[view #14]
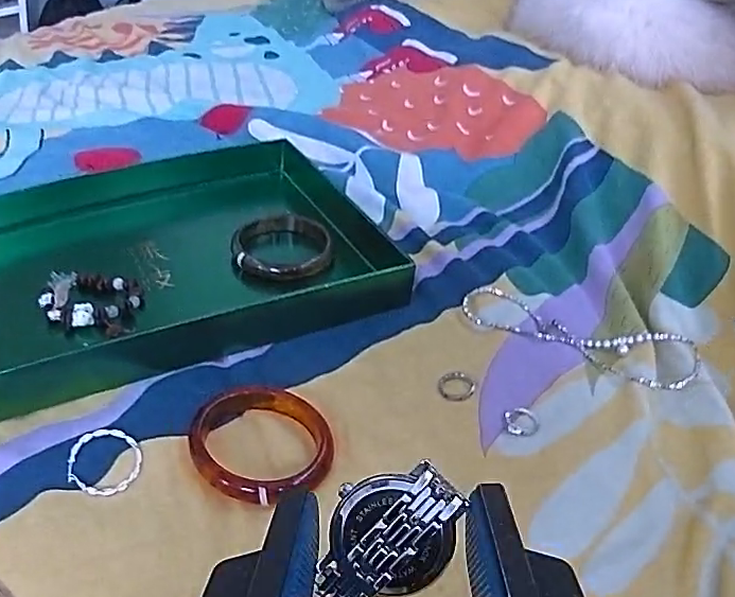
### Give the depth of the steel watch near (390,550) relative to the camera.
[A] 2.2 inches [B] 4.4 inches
B

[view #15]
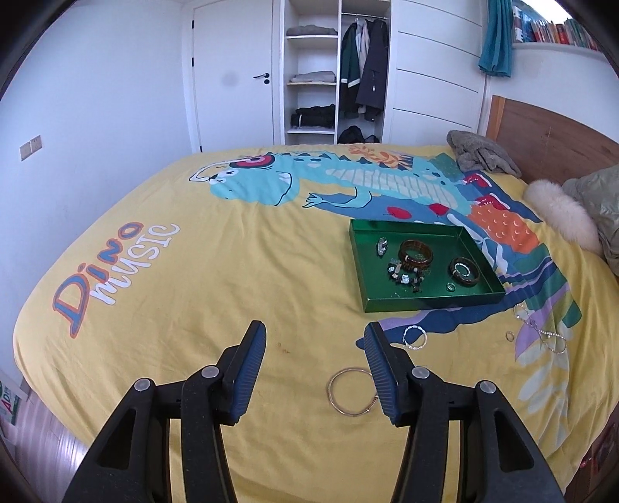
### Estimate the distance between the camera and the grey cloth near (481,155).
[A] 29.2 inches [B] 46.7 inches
A

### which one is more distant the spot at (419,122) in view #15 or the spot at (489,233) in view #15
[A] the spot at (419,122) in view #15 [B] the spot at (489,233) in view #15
A

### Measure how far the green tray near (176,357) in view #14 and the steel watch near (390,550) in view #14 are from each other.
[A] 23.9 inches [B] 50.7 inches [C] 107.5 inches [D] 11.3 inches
D

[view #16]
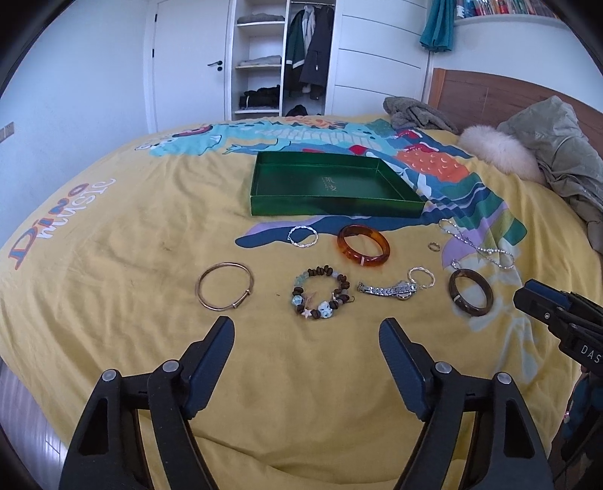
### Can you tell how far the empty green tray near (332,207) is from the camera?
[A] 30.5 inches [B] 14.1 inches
B

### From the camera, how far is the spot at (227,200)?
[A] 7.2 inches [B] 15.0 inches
B

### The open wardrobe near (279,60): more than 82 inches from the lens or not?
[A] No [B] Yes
A

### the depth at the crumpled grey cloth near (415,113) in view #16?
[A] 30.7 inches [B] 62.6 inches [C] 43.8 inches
A

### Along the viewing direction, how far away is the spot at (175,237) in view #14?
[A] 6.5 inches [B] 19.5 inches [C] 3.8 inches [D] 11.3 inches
B

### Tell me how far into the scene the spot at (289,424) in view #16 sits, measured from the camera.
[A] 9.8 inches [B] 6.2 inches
B

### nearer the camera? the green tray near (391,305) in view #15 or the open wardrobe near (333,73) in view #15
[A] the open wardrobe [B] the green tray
B

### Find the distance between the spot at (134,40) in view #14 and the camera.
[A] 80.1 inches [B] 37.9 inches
B

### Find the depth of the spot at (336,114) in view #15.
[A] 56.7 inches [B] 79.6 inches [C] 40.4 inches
A

